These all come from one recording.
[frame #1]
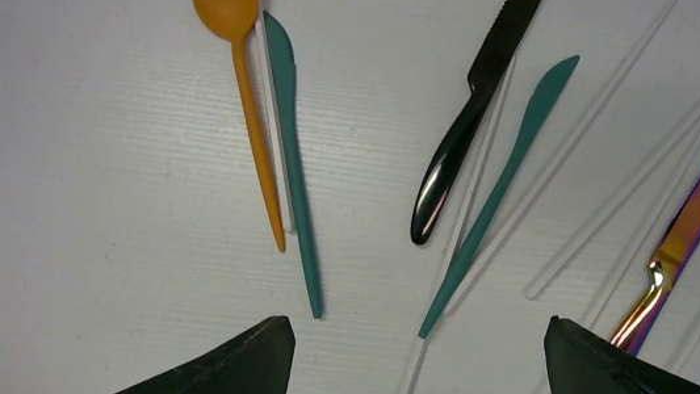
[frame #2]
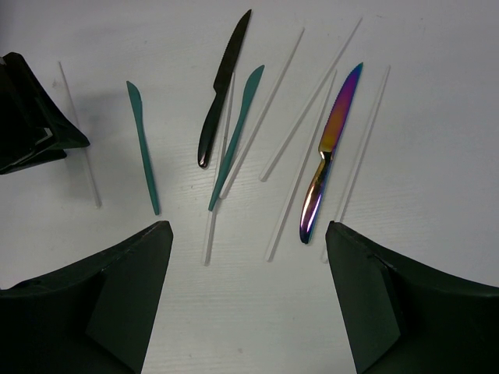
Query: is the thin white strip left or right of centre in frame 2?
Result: Left.
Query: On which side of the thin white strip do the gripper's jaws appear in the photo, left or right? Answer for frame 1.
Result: Left.
